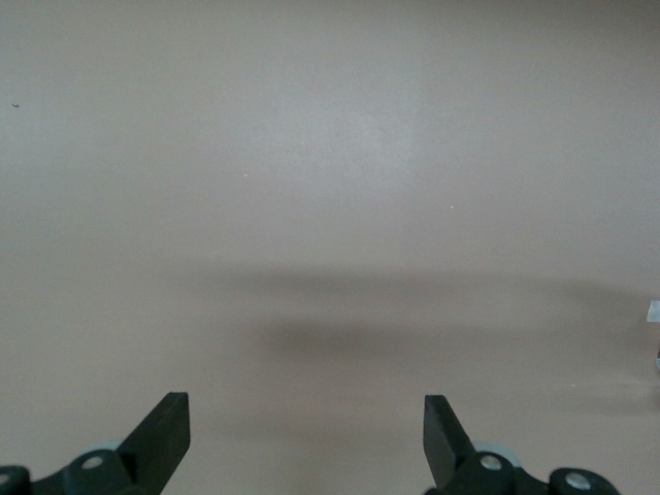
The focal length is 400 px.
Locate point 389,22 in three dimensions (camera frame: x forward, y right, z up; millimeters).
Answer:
(496, 70, 287)

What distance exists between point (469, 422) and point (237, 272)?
39.2 centimetres

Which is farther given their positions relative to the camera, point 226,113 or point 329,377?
point 329,377

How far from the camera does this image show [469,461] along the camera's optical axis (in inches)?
4.29

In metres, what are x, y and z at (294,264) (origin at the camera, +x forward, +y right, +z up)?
(0.542, -0.052, -0.017)

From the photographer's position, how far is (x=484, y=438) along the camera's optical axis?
0.573 m

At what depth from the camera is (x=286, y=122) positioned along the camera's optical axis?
0.516 m

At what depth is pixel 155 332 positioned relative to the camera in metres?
0.559

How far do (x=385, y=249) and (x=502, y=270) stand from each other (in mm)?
162

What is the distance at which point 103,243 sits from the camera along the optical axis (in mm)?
542

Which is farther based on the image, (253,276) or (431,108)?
(253,276)

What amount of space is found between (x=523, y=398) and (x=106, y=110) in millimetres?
690

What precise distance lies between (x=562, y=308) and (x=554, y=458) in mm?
224

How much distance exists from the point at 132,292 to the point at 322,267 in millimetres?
266

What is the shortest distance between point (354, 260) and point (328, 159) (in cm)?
13.8

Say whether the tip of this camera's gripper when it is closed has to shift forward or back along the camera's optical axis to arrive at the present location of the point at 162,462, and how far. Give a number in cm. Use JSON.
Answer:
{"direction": "back", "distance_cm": 3.5}

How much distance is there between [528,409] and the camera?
0.566 metres

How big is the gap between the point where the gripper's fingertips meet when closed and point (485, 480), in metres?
0.082

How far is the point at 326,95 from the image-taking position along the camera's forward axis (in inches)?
20.08

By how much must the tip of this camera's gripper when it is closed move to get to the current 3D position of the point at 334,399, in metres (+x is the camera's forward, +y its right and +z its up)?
(0.404, 0.012, -0.148)

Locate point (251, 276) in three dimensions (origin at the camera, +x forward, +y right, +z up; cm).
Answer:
(54.6, -11.2, -3.4)

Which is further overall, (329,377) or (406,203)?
(329,377)

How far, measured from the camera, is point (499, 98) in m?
0.507

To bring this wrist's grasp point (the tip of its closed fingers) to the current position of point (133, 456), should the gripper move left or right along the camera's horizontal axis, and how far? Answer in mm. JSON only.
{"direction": "left", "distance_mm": 48}

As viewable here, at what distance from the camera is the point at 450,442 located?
0.116m
